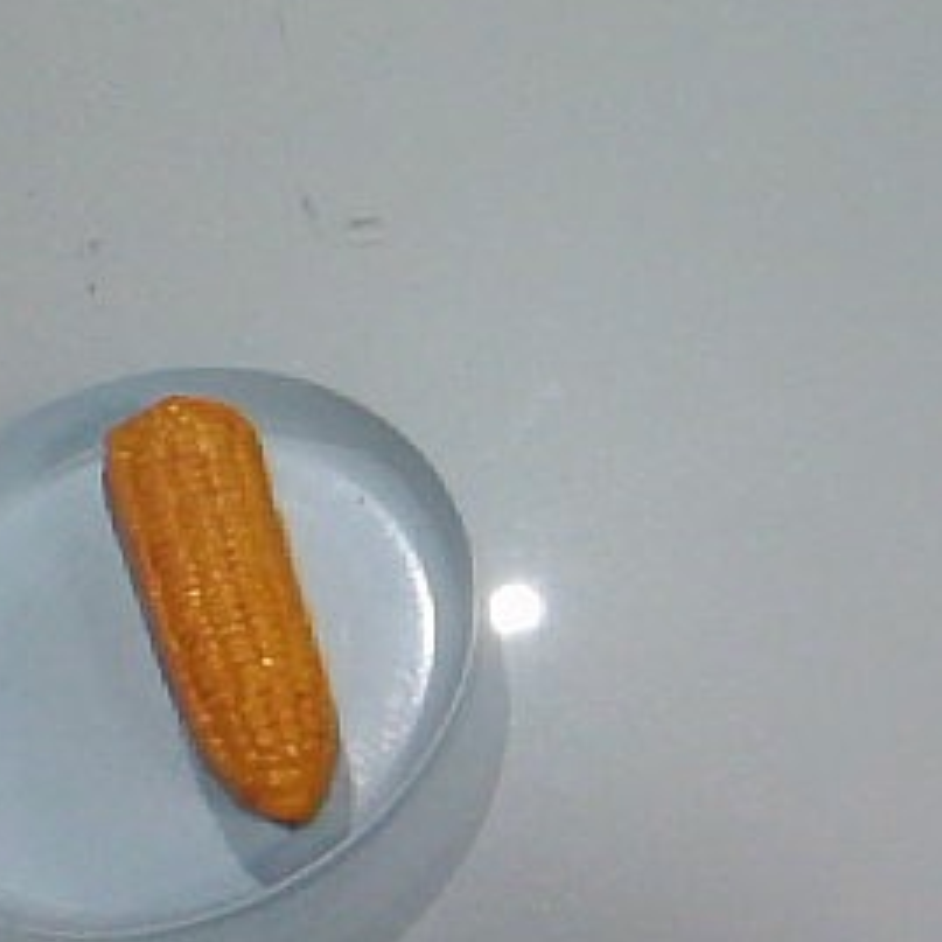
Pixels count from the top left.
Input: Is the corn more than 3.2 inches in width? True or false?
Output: False.
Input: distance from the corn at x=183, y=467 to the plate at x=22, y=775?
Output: 3.8 inches.
